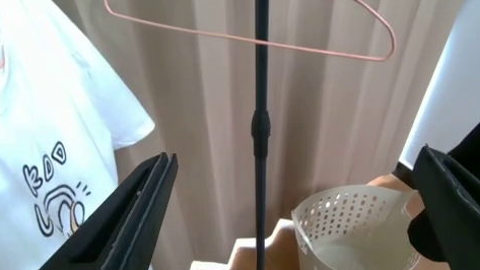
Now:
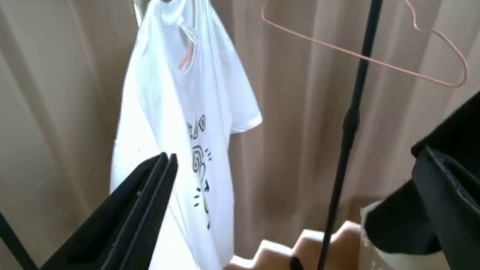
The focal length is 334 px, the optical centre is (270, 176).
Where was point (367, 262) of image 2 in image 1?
[309, 267]
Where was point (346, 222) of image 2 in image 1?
[280, 221]
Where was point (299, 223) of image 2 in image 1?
[230, 234]
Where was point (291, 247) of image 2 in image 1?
[226, 262]
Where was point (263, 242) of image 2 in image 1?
[193, 264]
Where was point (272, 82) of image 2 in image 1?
[160, 84]
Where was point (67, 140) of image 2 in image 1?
out of view
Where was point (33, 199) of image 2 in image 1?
out of view
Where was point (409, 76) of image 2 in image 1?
[317, 58]
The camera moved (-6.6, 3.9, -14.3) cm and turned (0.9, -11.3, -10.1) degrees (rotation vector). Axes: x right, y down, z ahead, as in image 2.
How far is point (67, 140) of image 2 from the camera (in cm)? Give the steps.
In image 1: out of view, so can't triangulate
Depth ≈ 80.5 cm
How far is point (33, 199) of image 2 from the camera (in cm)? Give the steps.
In image 1: out of view, so can't triangulate
Depth ≈ 92.9 cm
